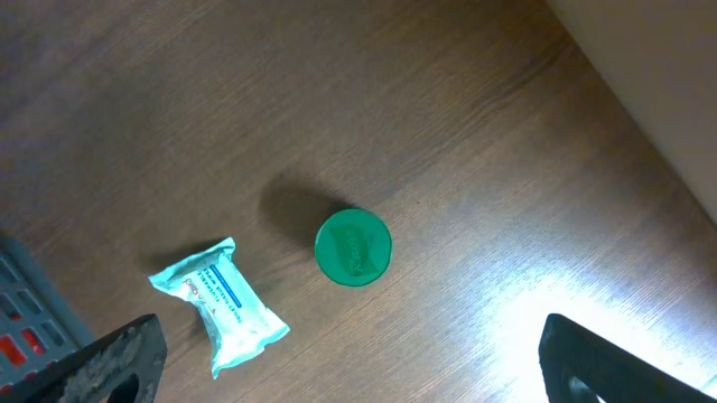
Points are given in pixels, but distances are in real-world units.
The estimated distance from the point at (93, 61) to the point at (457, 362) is 503 mm.
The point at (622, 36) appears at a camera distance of 354 mm.
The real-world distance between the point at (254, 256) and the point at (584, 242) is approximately 358 mm.
